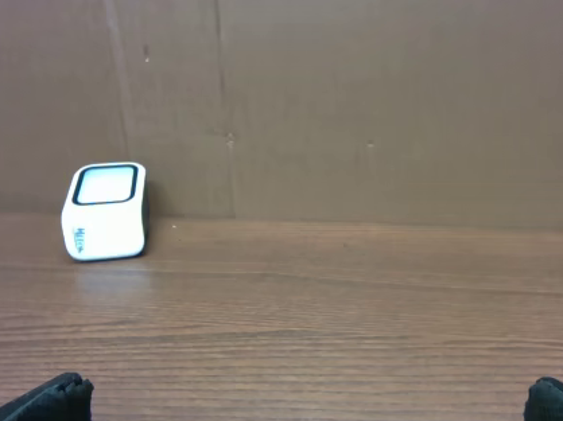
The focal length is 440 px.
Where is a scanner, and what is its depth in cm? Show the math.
Pixel: (108, 211)
Opposite edges: (60, 214), (146, 209)
Size in pixels = √((146 − 60)² + (214 − 209)²) = 86 px
True size ≈ 9.6 cm
Depth = focal length × true size ÷ size in pixels = 440 × 9.6 ÷ 86 = 49.1 cm
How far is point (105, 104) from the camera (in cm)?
59.4
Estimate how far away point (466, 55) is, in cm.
52.2
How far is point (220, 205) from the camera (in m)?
0.643
